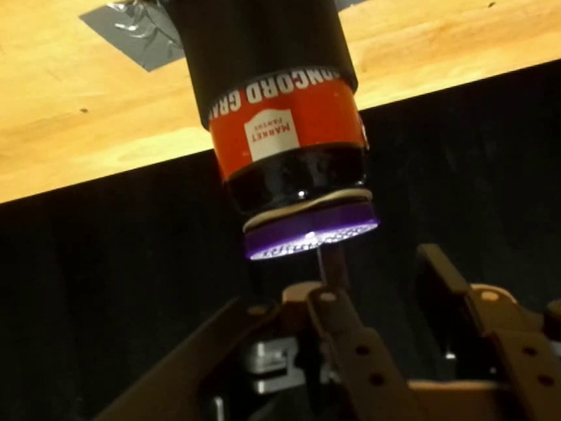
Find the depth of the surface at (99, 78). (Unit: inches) 12.1 inches
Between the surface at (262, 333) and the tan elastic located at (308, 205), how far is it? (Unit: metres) 0.097 metres
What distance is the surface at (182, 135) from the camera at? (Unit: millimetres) 432 millimetres
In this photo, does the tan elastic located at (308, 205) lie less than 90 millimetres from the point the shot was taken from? no
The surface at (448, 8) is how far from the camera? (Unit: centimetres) 32.7 centimetres
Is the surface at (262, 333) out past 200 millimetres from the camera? no
